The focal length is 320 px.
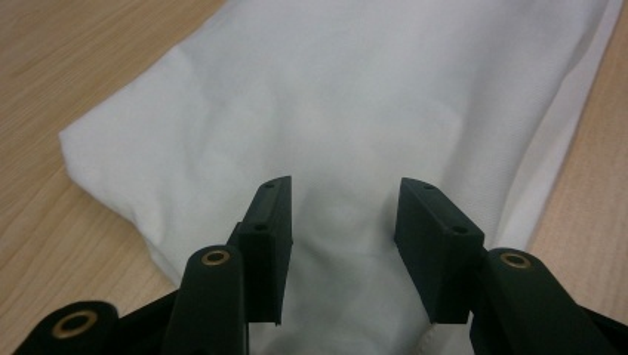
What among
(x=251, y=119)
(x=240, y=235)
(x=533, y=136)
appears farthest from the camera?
(x=251, y=119)

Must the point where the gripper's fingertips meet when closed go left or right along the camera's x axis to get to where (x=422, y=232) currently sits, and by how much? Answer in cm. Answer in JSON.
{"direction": "right", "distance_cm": 1.7}

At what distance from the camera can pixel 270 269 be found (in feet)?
0.237

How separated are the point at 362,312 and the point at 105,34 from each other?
22.7cm

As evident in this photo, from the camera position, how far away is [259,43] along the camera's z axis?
6.79 inches

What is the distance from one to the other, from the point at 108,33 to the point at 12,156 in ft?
0.315

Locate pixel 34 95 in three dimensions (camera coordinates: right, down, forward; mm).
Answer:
(-161, -48, 184)

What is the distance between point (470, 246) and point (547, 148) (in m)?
0.079

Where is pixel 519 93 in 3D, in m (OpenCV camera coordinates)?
(0.086, -0.035, 0.134)

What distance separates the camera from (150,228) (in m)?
0.126

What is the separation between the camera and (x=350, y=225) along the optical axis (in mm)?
97

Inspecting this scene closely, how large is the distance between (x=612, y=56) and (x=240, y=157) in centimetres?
16.5

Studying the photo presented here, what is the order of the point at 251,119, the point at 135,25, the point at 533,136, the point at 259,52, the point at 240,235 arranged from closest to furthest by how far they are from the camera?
the point at 240,235
the point at 533,136
the point at 251,119
the point at 259,52
the point at 135,25

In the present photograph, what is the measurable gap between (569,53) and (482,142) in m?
0.064

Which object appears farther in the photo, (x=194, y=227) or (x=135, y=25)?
(x=135, y=25)

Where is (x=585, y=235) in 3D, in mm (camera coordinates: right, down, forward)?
(87, 19, 103)

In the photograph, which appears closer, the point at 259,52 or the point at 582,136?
the point at 582,136

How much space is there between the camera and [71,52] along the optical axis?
201 mm

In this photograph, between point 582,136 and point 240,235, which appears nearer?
point 240,235

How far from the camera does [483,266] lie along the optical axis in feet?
0.219

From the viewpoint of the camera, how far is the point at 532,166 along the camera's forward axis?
4.61 inches

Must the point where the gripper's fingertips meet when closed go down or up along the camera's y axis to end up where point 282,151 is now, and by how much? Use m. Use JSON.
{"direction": "up", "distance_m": 0.018}

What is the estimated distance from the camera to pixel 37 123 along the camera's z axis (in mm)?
170

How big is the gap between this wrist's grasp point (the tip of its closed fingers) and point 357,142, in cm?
2.9

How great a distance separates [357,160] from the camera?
12.7 centimetres

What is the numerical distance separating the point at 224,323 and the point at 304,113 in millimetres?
106

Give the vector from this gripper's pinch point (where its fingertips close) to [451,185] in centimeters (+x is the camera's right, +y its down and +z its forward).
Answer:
(4.0, -0.5, 0.3)
